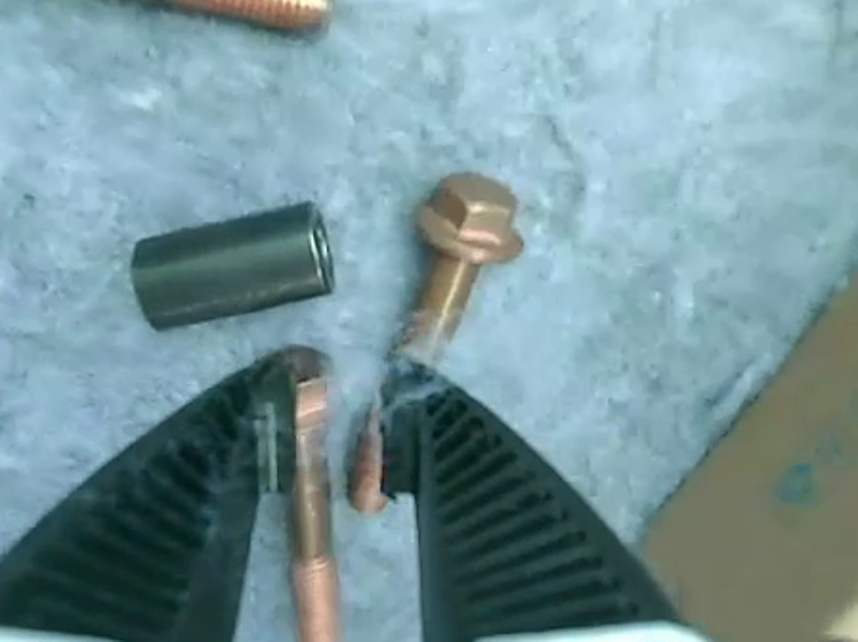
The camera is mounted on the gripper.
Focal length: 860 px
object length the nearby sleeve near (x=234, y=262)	36 millimetres.
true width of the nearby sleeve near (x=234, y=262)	17 millimetres.
